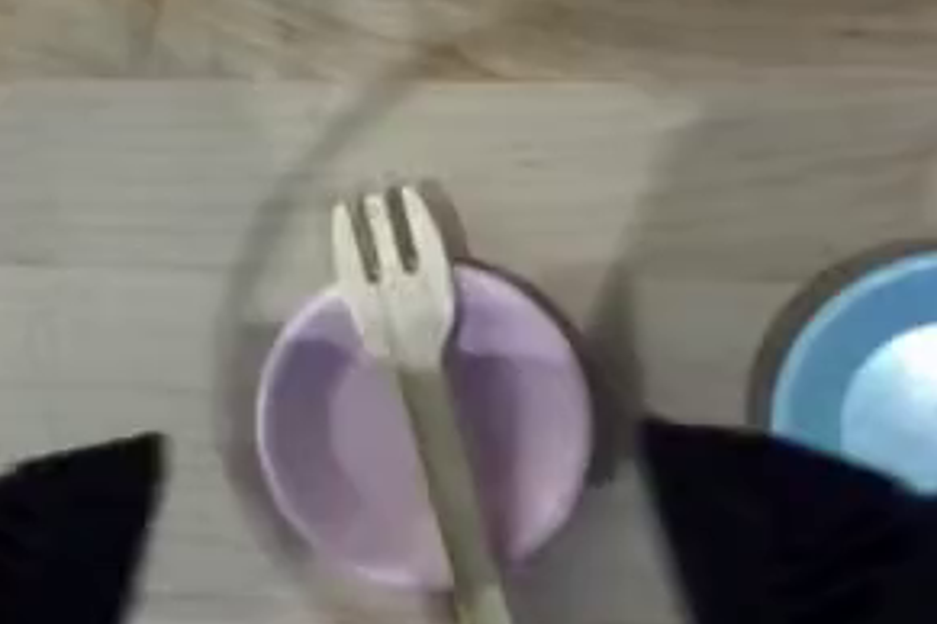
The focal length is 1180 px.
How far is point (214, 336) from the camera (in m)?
0.289
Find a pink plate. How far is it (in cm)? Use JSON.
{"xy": [330, 413], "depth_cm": 28.2}
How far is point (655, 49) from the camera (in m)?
0.266
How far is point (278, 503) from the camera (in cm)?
29.4
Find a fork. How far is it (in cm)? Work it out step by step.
Position in the image: (394, 268)
Opposite edges: (368, 193), (511, 620)
Apparent span = √((511 - 368)² + (620 - 193)²) = 450 px
Actual span ≈ 11.0 cm
Distance = focal length · actual span / apparent span = 1180 · 11.0 / 450 = 28.8 cm
